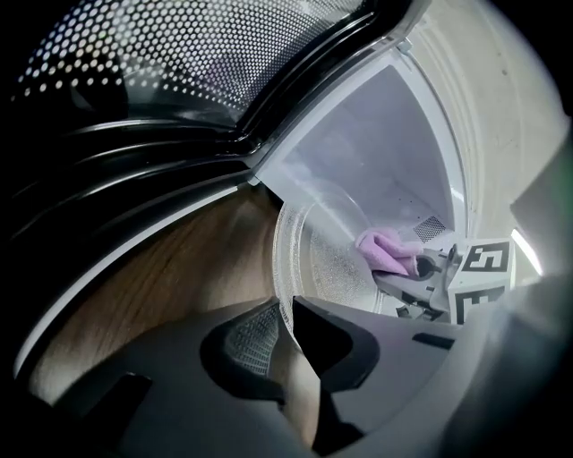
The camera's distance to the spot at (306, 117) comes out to 4.3 inches.
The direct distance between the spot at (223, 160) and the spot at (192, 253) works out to 2.7 inches.
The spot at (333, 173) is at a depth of 15.3 inches.
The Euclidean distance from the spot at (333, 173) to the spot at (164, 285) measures 17.6 inches.
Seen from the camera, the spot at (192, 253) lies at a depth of 3.3 inches.
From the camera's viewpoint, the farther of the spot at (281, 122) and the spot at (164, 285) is the spot at (281, 122).
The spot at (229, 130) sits 2.9 inches from the camera.
